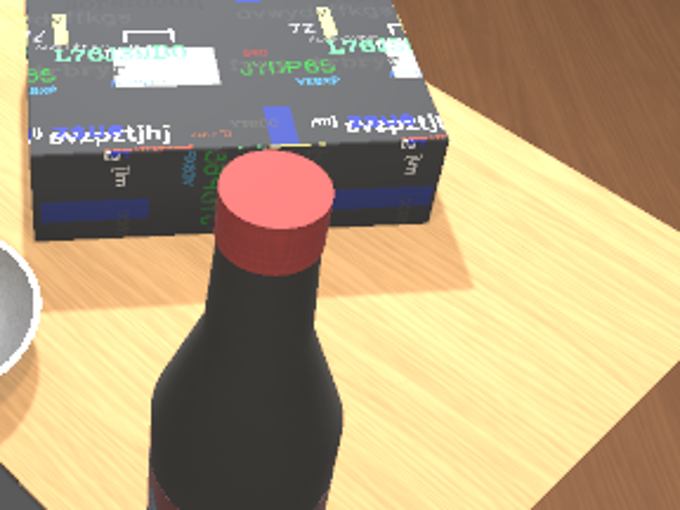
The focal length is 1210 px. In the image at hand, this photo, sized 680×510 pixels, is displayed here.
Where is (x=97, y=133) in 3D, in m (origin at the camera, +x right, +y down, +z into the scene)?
(-0.117, -0.059, 0.579)

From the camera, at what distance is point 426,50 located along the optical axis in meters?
1.963

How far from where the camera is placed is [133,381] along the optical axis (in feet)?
1.808

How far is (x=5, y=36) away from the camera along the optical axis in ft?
2.367

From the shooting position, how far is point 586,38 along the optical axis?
2.039m

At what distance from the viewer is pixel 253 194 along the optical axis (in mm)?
309

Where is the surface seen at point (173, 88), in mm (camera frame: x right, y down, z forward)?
(-85, -85, 611)

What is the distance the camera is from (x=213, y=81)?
619mm

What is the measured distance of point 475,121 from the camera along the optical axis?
71.9 centimetres

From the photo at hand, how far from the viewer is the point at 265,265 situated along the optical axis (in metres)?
0.311

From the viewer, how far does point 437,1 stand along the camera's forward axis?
2069 mm

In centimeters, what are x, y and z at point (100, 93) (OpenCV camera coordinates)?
(-12.1, -8.2, 60.1)
